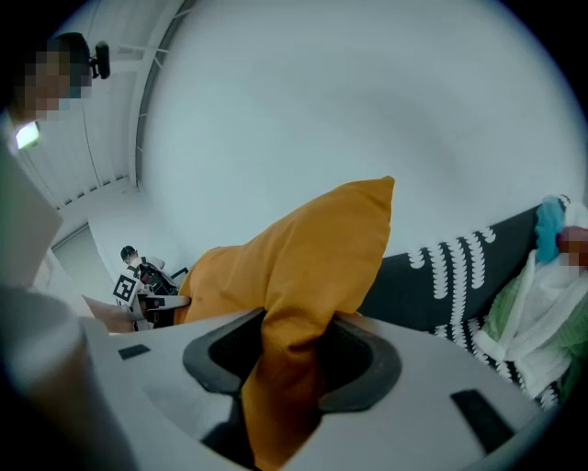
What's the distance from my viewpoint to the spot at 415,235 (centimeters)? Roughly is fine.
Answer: 36 centimeters
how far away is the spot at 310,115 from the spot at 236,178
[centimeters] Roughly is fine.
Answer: 43 centimeters
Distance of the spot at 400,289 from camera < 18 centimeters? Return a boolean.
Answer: False
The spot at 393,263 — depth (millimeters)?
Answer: 405 millimeters
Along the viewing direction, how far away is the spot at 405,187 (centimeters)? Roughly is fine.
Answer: 33 centimeters
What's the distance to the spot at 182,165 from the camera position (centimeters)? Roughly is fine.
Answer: 78 centimeters
